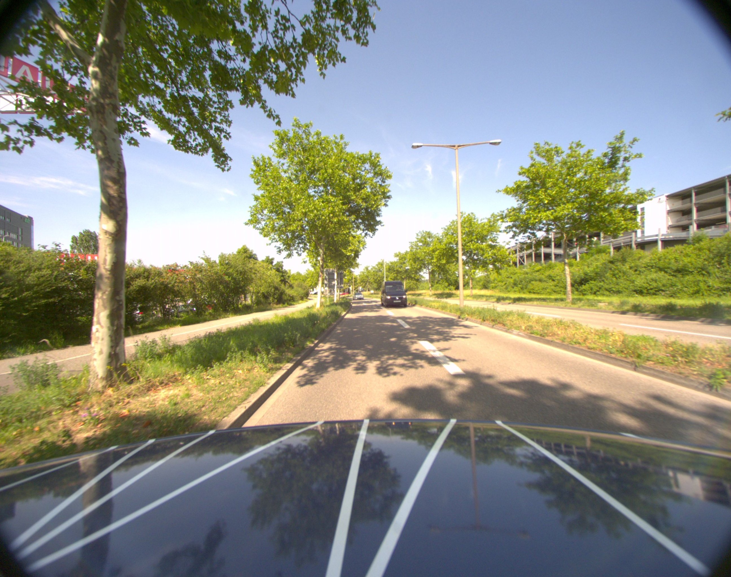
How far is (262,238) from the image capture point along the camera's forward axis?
17.5 m

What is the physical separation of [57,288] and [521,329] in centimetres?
1517

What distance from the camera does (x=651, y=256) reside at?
2750 cm

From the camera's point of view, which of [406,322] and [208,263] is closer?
[406,322]

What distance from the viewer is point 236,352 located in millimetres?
6452

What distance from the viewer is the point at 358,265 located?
4727 cm

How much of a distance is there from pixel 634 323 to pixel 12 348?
71.1 feet

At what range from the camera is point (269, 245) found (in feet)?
57.0

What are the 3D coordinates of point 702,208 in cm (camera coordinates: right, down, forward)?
(7415, -1823, 5671)

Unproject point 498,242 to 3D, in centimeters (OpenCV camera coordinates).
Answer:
(1662, -614, 3243)

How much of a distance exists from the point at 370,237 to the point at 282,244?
24.5 feet

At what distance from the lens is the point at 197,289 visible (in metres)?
16.0

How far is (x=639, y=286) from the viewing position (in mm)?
23776

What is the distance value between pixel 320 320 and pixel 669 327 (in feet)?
45.3

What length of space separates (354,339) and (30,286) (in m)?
9.76

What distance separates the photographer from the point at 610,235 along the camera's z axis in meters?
16.4

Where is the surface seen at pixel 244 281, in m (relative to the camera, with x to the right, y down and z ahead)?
(-10.46, -0.87, 22.02)

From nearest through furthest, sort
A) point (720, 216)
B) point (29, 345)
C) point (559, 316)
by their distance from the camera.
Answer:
point (29, 345)
point (559, 316)
point (720, 216)

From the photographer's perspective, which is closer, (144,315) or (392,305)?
(144,315)

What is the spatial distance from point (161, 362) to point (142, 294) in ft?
25.2

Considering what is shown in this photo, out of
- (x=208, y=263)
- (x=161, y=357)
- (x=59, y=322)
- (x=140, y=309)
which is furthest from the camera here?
(x=208, y=263)

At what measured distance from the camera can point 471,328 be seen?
10.7 meters

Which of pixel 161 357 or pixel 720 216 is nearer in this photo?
pixel 161 357
